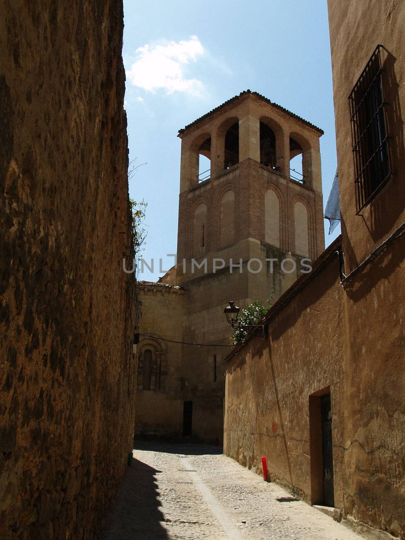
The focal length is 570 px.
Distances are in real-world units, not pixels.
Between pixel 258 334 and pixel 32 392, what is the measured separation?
869cm

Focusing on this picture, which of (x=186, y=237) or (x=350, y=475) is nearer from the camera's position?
(x=350, y=475)

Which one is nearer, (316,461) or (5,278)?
(5,278)

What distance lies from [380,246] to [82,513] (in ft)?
11.0

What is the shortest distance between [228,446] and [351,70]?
36.1ft

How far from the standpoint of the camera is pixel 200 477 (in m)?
10.9

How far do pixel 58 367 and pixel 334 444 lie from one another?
14.1 feet

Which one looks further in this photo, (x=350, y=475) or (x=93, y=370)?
(x=350, y=475)

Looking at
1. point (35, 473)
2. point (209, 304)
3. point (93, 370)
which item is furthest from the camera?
point (209, 304)

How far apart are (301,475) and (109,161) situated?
4949mm

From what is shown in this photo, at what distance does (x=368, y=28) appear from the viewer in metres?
6.15

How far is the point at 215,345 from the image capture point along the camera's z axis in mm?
24578

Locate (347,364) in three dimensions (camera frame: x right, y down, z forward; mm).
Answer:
(1525, 993, 6013)

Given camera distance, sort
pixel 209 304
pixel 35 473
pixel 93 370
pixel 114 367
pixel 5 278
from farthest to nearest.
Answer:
pixel 209 304 > pixel 114 367 > pixel 93 370 > pixel 35 473 > pixel 5 278

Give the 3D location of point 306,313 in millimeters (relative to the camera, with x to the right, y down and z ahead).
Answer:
(1410, 588, 7734)

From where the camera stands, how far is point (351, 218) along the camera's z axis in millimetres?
6262

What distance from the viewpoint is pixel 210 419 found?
940 inches

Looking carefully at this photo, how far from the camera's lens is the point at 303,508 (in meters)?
6.98

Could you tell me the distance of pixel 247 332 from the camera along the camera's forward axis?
39.5 ft

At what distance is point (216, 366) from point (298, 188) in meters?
10.3

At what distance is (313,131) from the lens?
3032 cm

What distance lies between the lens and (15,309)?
2.07m

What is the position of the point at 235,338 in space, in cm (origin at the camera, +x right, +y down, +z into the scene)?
(94, 193, 1627)
